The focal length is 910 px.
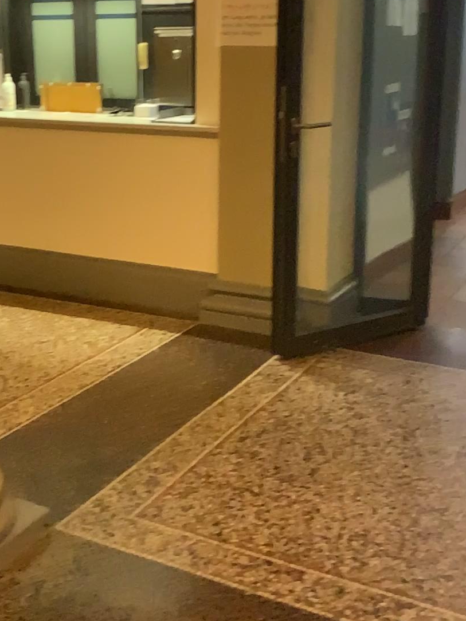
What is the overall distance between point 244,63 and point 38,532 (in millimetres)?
2439

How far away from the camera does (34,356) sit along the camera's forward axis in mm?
4115

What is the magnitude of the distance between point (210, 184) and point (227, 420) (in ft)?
4.84

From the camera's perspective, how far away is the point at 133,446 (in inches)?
129

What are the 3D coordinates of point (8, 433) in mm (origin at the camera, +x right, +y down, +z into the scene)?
(-826, 454, 3340)

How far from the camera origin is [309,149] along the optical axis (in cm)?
425

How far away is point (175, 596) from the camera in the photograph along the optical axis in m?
2.43

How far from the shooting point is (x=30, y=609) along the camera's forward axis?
235cm

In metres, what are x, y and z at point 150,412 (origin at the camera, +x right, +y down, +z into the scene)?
(-0.32, 0.39, 3.57)

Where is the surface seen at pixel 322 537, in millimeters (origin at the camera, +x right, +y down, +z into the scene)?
(256, 655, 2734)

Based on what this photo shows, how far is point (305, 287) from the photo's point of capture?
14.6 ft

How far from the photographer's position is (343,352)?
14.0ft

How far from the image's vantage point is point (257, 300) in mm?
4496

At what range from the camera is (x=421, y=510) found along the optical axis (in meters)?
2.89

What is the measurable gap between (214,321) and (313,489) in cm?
168
